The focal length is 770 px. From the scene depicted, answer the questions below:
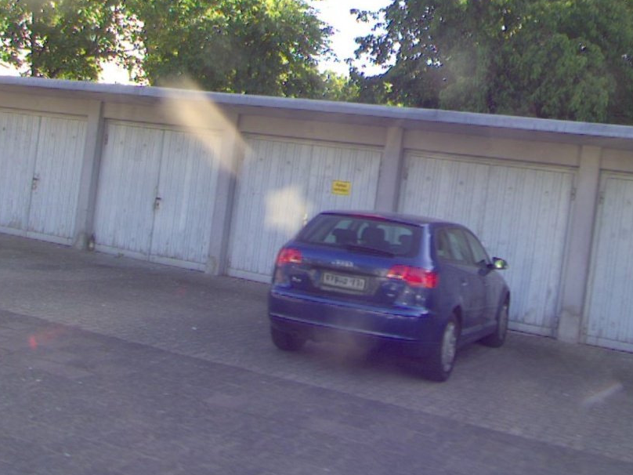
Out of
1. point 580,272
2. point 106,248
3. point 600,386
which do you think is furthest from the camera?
point 106,248

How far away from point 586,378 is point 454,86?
14.8 metres

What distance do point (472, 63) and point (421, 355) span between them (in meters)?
17.2

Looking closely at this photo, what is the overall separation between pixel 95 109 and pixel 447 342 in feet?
29.9

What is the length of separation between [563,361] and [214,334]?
4.08m

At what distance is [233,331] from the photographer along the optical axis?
8378 mm

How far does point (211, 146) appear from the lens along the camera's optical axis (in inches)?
507

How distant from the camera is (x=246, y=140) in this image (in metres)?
12.6

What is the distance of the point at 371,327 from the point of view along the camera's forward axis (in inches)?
253

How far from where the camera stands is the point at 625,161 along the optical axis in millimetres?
9841

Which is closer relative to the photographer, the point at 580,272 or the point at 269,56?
the point at 580,272

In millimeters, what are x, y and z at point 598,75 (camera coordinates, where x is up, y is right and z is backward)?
(4035, 7334, -19449)

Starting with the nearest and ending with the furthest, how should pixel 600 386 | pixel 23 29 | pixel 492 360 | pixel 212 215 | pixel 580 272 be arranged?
pixel 600 386
pixel 492 360
pixel 580 272
pixel 212 215
pixel 23 29

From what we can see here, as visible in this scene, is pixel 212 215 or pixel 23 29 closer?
pixel 212 215

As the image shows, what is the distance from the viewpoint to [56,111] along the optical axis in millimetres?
14304

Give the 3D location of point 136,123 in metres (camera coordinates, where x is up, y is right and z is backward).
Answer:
(1.90, -3.07, -13.57)

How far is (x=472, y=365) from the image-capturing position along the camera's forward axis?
812cm

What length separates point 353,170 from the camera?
11.7 m

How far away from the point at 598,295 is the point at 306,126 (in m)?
4.98

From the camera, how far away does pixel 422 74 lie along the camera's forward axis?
2163 centimetres

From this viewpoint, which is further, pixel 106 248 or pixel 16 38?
pixel 16 38

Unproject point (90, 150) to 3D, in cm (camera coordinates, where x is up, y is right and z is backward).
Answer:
(146, -392, -1384)

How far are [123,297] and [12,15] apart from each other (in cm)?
1501
